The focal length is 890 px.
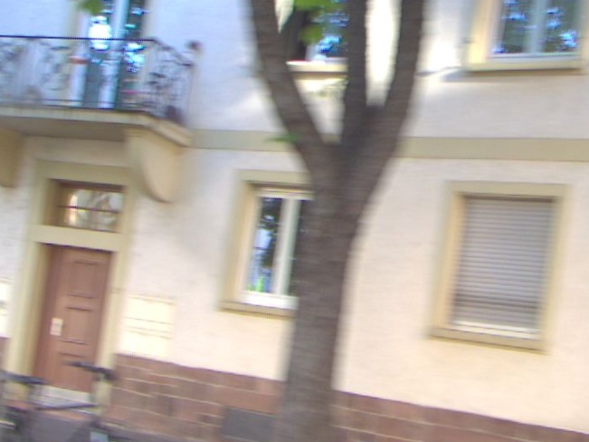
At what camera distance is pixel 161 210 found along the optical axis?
12.6 metres

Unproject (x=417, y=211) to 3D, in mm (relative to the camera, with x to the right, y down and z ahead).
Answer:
(1475, -112, 10633)

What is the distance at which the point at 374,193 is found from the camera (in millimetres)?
6957

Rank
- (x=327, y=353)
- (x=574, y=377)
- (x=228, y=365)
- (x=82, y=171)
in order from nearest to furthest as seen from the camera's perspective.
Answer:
(x=327, y=353), (x=574, y=377), (x=228, y=365), (x=82, y=171)

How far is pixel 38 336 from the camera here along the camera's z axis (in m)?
13.4

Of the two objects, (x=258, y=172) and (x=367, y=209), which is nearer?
(x=367, y=209)

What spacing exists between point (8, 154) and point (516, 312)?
303 inches

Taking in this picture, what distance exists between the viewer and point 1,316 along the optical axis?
13.4 metres

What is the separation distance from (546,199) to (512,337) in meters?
1.53

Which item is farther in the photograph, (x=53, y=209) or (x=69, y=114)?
(x=53, y=209)

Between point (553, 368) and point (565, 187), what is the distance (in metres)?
1.92

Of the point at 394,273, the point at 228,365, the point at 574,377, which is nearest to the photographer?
the point at 574,377

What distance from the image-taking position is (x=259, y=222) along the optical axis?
12.2 m

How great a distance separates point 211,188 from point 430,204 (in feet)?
10.4

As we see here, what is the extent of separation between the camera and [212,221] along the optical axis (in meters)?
12.1

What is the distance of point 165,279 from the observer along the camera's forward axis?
1233 centimetres

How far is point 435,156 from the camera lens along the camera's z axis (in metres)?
10.6

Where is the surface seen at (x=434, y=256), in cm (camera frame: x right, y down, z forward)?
(165, 39, 1039)

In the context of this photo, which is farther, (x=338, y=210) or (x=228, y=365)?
(x=228, y=365)

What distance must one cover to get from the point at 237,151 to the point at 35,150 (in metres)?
3.34

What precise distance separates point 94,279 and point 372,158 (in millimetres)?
7253

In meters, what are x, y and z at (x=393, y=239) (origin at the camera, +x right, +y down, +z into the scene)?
(1.20, 0.21, 10.73)

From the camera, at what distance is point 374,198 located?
699 cm
